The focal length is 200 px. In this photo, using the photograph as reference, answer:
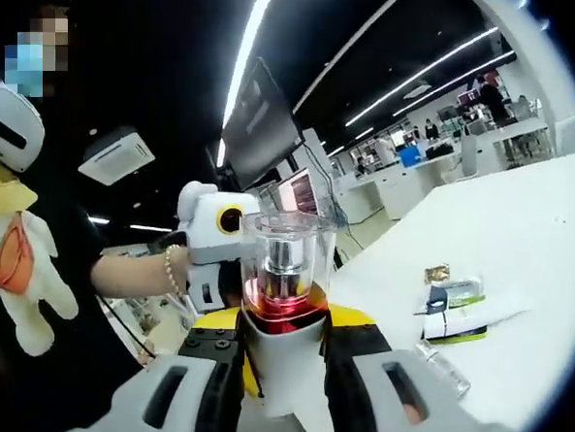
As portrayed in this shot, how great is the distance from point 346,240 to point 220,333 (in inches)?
131.39

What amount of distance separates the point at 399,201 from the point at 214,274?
301.4 cm

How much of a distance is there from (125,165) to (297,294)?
126.72 inches

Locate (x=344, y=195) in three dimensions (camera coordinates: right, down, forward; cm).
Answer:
(104.8, -37.4, 365.4)

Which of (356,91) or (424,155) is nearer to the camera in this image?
(424,155)

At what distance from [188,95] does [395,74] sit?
13.285ft

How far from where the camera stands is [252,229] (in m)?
0.089

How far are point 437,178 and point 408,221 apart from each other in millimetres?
2297

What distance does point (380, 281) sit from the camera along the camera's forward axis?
1.577ft

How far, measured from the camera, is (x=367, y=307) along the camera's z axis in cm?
40.8

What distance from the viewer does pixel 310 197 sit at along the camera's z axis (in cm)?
77.2

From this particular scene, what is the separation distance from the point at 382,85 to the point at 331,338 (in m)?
5.164

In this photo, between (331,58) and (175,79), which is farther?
(331,58)

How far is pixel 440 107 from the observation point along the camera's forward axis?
3810 millimetres

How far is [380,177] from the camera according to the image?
9.522 feet

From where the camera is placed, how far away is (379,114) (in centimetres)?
495.6

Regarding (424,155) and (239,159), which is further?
(424,155)

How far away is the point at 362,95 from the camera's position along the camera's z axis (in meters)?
3.953

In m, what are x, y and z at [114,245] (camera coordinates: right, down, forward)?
(-4.511, 0.751, 3.922)

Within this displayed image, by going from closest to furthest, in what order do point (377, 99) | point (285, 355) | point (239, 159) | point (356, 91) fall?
point (285, 355) < point (239, 159) < point (356, 91) < point (377, 99)

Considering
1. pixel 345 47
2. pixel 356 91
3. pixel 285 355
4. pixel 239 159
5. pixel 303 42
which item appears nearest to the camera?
pixel 285 355

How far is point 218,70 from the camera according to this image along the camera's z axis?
5.937 ft

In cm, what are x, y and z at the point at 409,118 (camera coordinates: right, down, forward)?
(356.4, -283.0, 472.0)
